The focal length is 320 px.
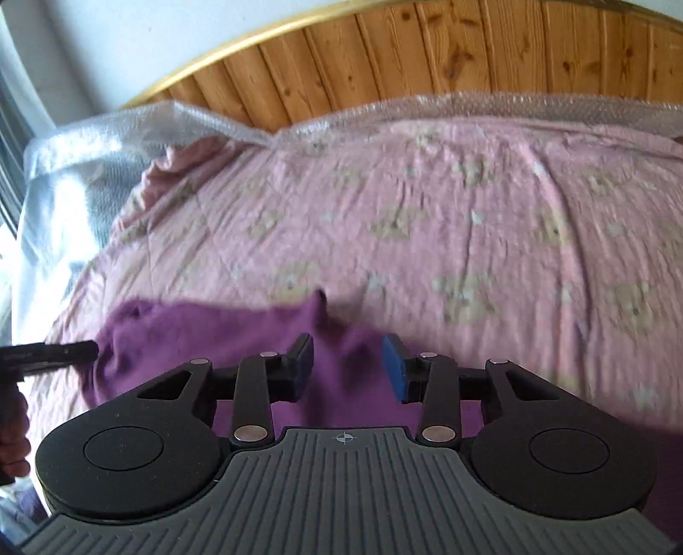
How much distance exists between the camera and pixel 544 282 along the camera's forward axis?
0.807 ft

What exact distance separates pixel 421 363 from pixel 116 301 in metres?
0.544

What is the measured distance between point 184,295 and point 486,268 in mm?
356

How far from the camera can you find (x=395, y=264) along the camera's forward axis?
1.016 ft

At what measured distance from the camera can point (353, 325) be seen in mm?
273

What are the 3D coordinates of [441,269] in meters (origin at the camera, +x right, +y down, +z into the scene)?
(0.085, 0.001, 0.290)

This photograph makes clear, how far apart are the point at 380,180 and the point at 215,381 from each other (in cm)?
36.3

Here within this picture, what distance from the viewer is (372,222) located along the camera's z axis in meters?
0.359

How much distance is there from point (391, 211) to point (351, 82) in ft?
0.857

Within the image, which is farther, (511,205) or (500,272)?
(511,205)

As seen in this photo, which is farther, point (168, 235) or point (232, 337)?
point (168, 235)

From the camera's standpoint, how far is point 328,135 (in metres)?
0.508

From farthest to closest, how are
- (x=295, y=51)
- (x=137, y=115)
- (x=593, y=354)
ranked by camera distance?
(x=137, y=115)
(x=295, y=51)
(x=593, y=354)

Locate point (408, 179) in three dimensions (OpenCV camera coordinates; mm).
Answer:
(74, -114, 392)

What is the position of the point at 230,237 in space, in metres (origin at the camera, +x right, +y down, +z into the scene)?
(-0.168, -0.043, 0.423)

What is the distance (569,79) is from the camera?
32.2 cm

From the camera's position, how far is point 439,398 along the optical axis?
0.231 ft

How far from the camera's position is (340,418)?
0.212 m

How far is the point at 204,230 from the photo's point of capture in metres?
0.461

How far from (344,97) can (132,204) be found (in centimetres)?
48.7

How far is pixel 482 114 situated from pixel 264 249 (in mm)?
373

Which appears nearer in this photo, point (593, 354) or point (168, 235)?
point (593, 354)

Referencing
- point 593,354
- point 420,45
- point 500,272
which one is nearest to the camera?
point 593,354
